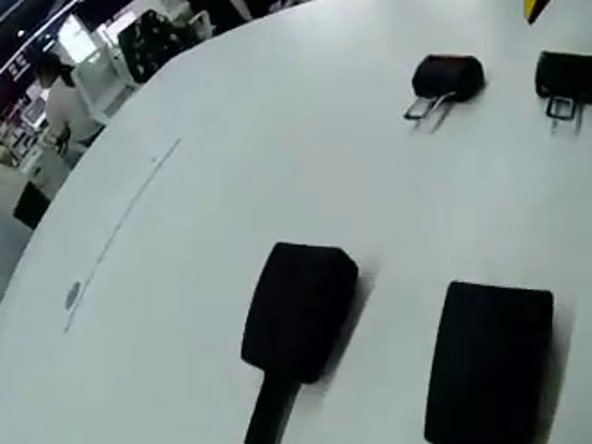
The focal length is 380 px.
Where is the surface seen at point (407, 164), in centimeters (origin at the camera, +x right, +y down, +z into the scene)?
(7.7, -4.2, 26.2)

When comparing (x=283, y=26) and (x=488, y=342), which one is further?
(x=283, y=26)

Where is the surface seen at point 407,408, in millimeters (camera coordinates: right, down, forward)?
(51, 90, 162)

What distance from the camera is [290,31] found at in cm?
60.4

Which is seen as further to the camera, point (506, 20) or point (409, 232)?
point (506, 20)

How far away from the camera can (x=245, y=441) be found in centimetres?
18.9

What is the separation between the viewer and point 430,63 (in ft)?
0.944

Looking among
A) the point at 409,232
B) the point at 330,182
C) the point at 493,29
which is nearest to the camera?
the point at 409,232

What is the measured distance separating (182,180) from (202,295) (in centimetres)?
18.1

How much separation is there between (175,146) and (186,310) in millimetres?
286

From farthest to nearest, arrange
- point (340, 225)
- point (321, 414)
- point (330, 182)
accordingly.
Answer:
1. point (330, 182)
2. point (340, 225)
3. point (321, 414)

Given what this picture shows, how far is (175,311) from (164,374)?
0.170 feet

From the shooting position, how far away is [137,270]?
0.366 metres

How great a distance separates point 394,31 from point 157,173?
34.2cm

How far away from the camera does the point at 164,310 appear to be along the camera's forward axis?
1.001 ft

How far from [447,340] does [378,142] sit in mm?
184

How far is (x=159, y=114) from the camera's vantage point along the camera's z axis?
26.11 inches

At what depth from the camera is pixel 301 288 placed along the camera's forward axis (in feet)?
0.659

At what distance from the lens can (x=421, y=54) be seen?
35.4cm

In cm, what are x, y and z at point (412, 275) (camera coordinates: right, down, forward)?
(6.5, 3.0, 20.5)

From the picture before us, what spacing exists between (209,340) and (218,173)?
0.186 metres

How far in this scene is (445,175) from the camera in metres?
0.239

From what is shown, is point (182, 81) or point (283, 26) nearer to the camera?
point (283, 26)
